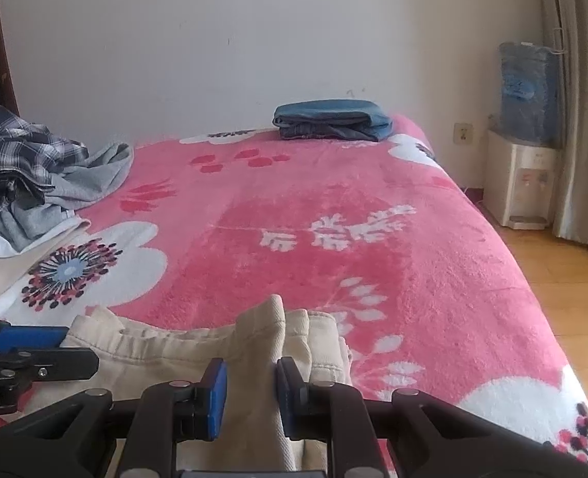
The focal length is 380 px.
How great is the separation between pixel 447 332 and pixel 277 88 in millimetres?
1461

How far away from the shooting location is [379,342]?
25.2 centimetres

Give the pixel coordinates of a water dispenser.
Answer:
(523,170)

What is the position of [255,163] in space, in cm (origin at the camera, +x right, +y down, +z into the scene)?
(-6.5, -13.0, 65.2)

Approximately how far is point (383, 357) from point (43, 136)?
22.39 inches

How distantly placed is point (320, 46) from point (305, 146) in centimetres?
94.5

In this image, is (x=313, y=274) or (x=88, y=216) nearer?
(x=313, y=274)

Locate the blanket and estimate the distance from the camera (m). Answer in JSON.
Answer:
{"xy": [307, 211], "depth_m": 0.449}

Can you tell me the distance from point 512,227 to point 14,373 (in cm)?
165.7

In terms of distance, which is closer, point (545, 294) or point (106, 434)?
point (106, 434)

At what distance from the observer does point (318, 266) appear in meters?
0.34

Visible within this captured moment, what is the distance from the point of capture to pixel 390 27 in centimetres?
135.9

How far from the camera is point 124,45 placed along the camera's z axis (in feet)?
4.75

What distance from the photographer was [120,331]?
0.672ft

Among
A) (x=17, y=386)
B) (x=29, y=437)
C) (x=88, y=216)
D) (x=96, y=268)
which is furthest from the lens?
(x=88, y=216)

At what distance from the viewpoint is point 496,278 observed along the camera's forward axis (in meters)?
0.30

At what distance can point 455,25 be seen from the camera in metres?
1.31

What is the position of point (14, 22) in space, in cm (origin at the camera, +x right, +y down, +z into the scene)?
(-138.4, -118.5, 135.2)

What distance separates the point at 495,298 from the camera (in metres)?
0.28

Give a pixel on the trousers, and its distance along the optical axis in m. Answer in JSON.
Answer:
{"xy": [163, 350], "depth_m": 0.192}
